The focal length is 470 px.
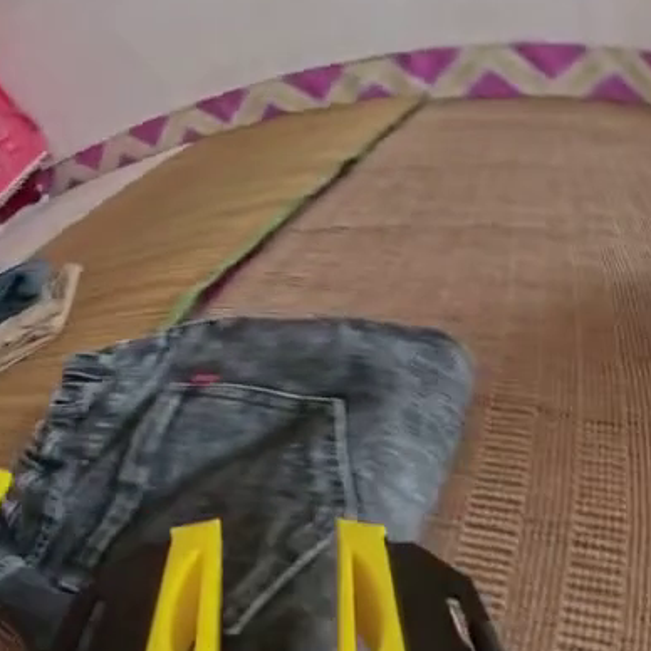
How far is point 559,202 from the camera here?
37.62 inches

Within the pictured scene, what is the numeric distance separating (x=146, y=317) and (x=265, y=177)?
740 millimetres

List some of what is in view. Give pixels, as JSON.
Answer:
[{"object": "jeans", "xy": [260, 432]}]

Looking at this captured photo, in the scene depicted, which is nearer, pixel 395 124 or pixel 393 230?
pixel 393 230

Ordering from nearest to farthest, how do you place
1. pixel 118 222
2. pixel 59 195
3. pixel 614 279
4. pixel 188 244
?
pixel 614 279, pixel 188 244, pixel 118 222, pixel 59 195

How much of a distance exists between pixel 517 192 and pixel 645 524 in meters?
0.823

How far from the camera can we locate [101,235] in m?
1.509

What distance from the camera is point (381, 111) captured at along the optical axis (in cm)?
192.2

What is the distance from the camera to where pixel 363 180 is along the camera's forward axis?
1.224 m

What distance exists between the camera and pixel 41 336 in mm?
930

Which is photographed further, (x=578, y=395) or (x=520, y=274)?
(x=520, y=274)

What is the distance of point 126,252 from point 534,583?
1213mm

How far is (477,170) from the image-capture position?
116.7 cm

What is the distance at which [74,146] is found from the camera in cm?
282.7

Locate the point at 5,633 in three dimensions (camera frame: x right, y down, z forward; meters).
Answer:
(-0.372, 0.315, 0.382)

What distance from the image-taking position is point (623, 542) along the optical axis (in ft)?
1.093

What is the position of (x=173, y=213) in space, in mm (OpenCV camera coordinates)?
(-428, -348, 1402)

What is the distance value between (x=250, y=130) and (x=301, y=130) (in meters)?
0.427
